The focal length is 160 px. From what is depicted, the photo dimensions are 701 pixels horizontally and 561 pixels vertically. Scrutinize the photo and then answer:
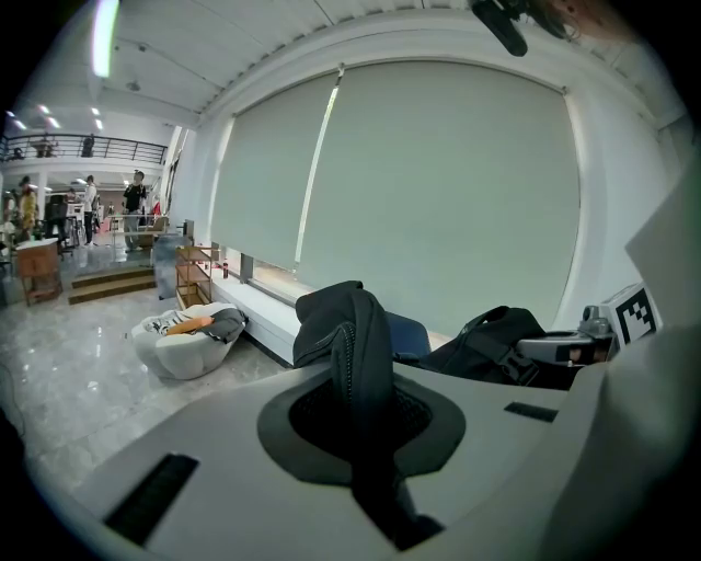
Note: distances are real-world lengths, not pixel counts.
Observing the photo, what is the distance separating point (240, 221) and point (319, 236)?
3.490ft

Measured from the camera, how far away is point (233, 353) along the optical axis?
3.877 ft

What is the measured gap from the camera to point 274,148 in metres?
1.201

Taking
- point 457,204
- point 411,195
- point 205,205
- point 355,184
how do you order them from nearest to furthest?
point 457,204
point 411,195
point 355,184
point 205,205

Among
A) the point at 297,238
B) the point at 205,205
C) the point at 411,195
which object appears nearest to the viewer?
the point at 411,195

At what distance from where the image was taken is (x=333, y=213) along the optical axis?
104.6 centimetres

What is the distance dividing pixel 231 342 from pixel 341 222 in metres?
1.150

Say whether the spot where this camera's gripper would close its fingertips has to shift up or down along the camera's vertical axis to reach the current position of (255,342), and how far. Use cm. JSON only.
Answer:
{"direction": "down", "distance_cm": 52.7}

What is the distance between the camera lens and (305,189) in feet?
3.645

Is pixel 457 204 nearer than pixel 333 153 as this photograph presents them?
Yes

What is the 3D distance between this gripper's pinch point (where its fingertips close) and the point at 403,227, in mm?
890

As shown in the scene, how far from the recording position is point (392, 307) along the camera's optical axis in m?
0.963

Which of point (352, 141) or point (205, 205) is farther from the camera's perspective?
point (205, 205)

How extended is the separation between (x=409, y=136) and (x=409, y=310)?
1.049m

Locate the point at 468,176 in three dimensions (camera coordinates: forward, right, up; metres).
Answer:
(0.692, 0.628, 0.549)

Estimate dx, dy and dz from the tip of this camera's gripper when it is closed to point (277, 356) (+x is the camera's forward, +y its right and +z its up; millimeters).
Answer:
(1116, -614, -589)

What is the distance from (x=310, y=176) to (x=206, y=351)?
138.4 cm

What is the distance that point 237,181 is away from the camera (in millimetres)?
1481

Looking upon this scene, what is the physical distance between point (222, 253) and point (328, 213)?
6.691 feet

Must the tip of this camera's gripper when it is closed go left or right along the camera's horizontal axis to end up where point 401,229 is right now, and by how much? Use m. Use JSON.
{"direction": "right", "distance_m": 0.275}

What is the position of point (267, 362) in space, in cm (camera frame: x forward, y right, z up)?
(121.4, -69.7, -69.8)

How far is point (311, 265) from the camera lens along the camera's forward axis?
1.175m

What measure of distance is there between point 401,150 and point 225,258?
2.576 meters

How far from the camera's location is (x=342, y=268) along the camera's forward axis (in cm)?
107.3

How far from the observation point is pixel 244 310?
131.0cm

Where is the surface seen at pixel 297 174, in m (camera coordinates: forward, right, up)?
(1.125, -0.416, 0.811)

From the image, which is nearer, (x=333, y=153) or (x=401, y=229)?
(x=401, y=229)
